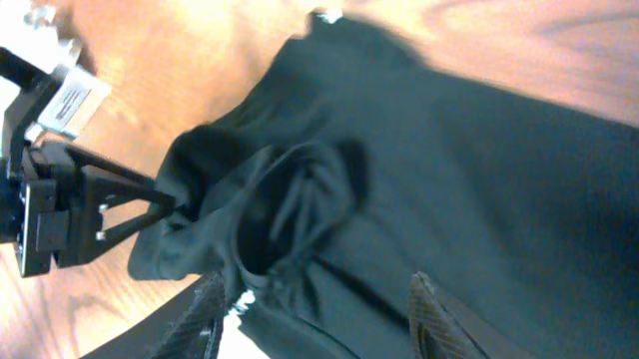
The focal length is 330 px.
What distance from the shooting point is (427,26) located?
0.324m

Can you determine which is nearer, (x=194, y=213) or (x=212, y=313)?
(x=212, y=313)

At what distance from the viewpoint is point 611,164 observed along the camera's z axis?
23.0 cm

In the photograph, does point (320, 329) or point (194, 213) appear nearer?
point (320, 329)

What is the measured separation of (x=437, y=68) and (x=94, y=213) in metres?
0.308

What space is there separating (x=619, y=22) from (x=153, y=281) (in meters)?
0.486

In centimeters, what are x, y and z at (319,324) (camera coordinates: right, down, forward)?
(0.3, 11.6, 25.6)

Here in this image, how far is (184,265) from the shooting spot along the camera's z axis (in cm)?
28.8

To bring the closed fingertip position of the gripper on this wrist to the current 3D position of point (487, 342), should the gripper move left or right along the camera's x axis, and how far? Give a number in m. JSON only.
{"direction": "right", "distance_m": 0.031}

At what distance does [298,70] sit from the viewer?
36.6 cm

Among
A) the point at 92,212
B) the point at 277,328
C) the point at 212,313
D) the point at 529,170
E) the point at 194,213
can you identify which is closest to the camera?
the point at 212,313

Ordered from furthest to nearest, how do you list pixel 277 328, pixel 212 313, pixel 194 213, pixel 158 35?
pixel 158 35, pixel 194 213, pixel 277 328, pixel 212 313

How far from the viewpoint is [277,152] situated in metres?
0.308

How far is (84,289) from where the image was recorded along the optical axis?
1.218 feet

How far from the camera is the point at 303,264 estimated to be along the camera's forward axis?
0.928 feet

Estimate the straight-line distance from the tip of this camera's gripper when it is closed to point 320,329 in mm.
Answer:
182

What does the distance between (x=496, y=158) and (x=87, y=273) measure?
45.0cm

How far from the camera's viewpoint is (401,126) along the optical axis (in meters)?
0.299

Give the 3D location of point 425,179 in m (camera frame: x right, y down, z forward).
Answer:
(0.093, 0.002, 0.274)

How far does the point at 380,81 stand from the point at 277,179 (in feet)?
0.467

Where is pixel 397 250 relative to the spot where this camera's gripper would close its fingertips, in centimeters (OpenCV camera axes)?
(6.6, 2.4, 16.9)

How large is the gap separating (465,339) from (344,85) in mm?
303

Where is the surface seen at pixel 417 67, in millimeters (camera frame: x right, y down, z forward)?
(98, -107, 313)

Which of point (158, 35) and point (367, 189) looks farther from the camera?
point (158, 35)

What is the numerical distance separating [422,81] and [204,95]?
26.3 cm

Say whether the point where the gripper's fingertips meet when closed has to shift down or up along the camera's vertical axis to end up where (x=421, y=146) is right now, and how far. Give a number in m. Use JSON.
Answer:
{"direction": "up", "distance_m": 0.063}

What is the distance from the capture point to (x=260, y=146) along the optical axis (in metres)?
0.346
